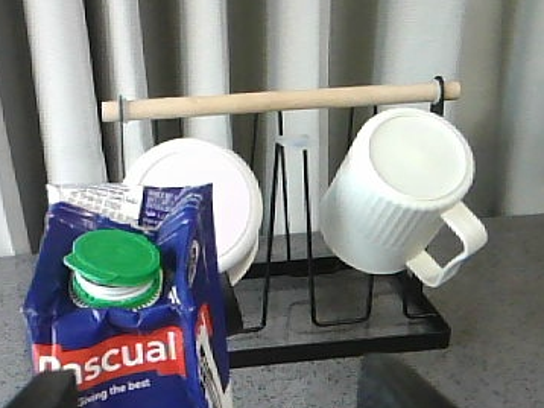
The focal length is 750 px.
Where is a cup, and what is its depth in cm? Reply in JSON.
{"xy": [404, 178], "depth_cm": 44.9}
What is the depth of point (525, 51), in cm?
66.9
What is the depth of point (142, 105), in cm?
48.9
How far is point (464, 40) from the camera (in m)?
0.637
